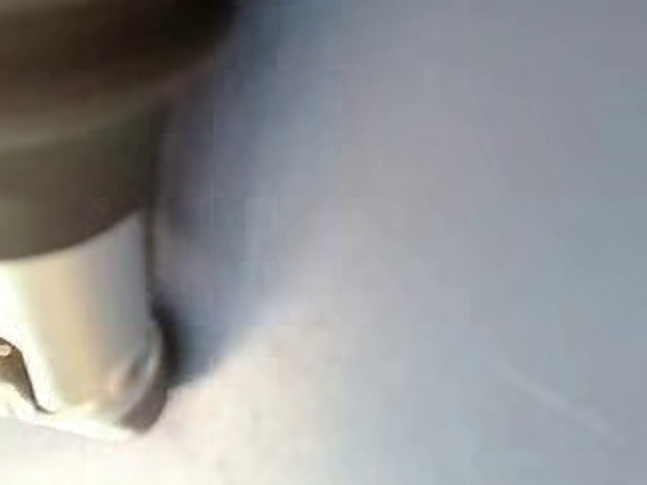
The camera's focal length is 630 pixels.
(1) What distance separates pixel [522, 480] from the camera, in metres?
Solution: Roughly 0.085 metres.
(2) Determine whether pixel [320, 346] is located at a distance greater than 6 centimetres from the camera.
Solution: Yes.
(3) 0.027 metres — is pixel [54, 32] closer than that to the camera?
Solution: No.
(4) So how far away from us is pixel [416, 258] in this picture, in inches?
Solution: It's 3.0 inches away.
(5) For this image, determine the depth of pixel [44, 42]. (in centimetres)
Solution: The depth is 6.0 centimetres.
